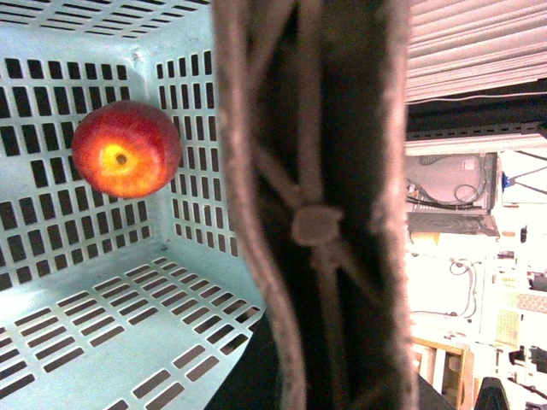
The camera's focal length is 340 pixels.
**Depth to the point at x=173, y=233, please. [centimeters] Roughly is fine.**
34 cm, roughly.

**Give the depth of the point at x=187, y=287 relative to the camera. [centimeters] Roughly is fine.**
It's about 31 cm away.

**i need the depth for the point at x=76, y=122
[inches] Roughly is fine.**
The camera is 11 in from the point at x=76, y=122.

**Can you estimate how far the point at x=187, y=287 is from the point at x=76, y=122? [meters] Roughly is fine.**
About 0.17 m, straight-line.

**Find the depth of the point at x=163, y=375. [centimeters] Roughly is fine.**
I'd say 22 cm.

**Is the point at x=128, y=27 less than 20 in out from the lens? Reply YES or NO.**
YES.

